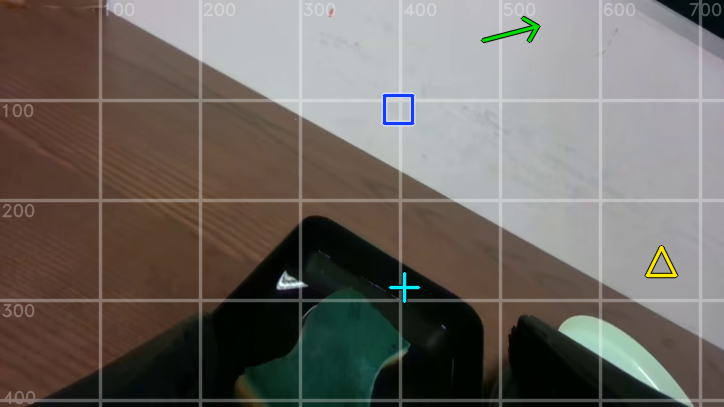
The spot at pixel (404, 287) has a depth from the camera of 33.4 cm.
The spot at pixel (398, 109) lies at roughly 57.6 cm from the camera.
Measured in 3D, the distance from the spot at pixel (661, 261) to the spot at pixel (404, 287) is 52.1 cm.
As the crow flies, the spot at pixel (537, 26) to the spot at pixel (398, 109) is 21.9 cm.
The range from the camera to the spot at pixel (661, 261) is 59.6 cm.
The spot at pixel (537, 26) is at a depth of 49.4 cm.
